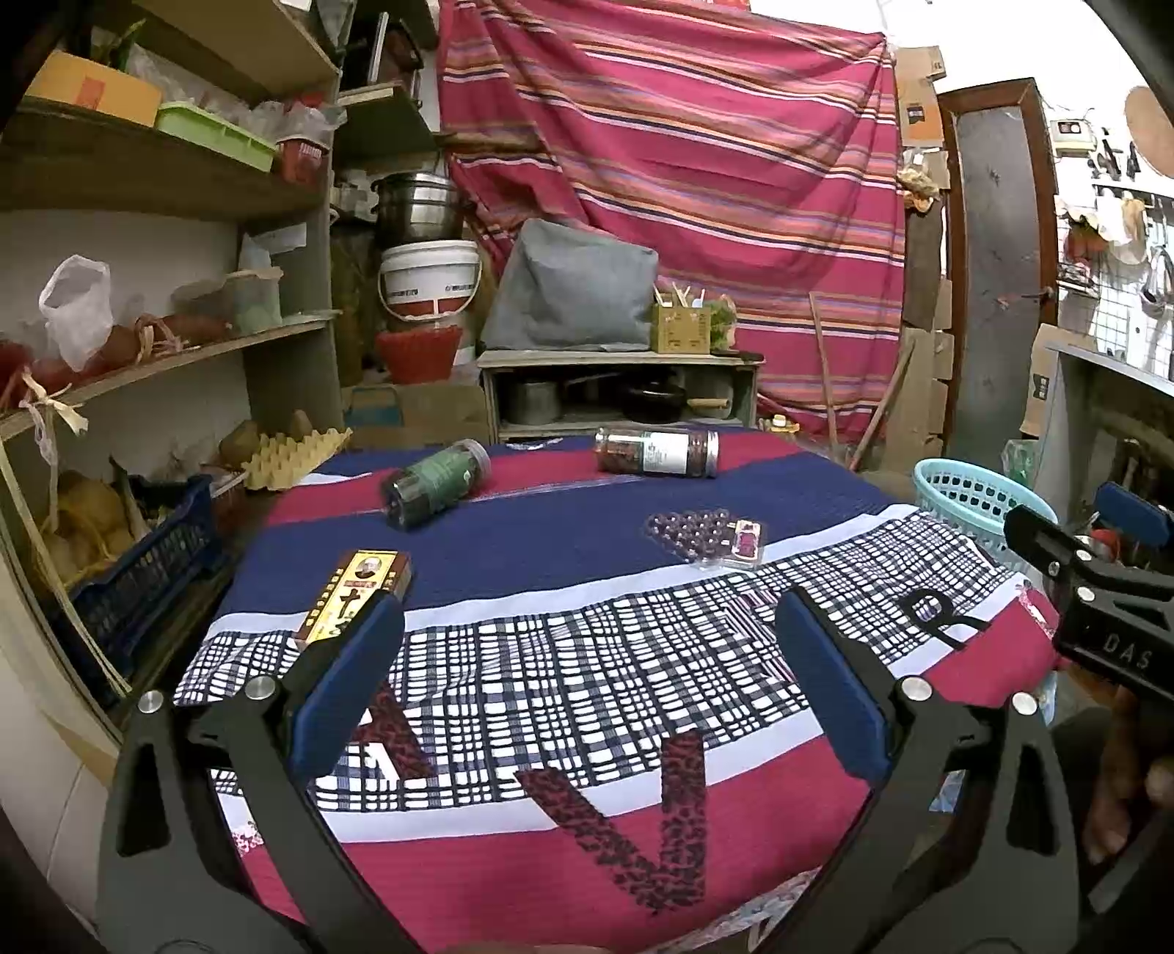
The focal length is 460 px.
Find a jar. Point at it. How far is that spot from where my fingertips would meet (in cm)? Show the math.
Where the fingertips would meet: pixel (586, 586), depth ≈ 13.1 cm
Jar: pixel (621, 448), depth ≈ 54.4 cm
Ahead = object depth − fingertip depth = 54.4 − 13.1 = 41.3 cm
Right of the fingertips ≈ 4.2 cm
Down from the fingertips ≈ -5.8 cm
Distance = √(ahead² + right² + down²) = √(41.3² + 4.2² + (-5.8)²) = 41.9 cm
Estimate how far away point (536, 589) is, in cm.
34.8
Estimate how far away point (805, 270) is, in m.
1.510
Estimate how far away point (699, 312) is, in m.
1.171
